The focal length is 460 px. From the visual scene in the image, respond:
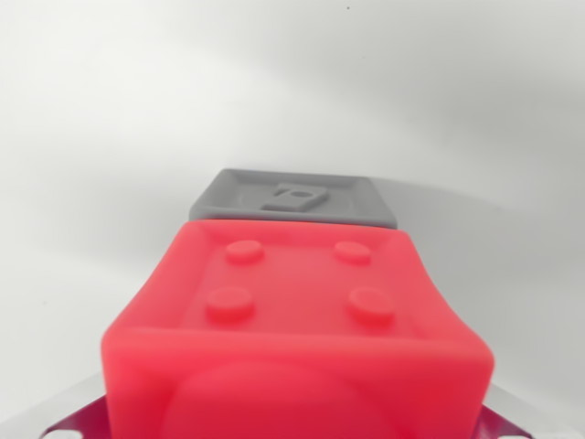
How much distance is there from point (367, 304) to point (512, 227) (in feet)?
0.398

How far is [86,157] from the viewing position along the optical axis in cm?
17.0

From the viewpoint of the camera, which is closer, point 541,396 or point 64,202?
point 64,202

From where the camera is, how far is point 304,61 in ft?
0.522

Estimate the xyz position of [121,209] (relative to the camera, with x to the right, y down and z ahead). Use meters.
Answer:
(-0.067, -0.004, 0.175)

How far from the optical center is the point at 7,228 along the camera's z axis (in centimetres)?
17.8

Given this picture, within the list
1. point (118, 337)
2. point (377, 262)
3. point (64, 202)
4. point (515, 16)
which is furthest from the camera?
point (64, 202)

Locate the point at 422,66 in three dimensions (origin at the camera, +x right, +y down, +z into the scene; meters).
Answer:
(0.042, -0.053, 0.159)

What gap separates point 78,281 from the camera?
0.603 ft

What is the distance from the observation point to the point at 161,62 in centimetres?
16.0

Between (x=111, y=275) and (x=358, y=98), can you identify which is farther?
(x=111, y=275)

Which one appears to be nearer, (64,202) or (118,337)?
(118,337)

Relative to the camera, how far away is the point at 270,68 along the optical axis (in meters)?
0.160

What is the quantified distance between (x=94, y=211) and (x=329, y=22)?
4.31 inches

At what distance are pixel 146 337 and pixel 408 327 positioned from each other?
0.132ft

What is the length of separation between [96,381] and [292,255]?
0.045 meters

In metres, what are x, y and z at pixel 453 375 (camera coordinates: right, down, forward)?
(0.023, 0.023, 0.070)

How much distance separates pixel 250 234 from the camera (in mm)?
101

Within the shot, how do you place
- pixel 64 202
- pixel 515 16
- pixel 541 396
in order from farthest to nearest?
pixel 541 396, pixel 64 202, pixel 515 16

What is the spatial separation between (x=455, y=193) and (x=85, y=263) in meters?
0.144

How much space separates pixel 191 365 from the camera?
0.222ft

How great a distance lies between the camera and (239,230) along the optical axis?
101 millimetres

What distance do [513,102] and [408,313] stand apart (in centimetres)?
11.5
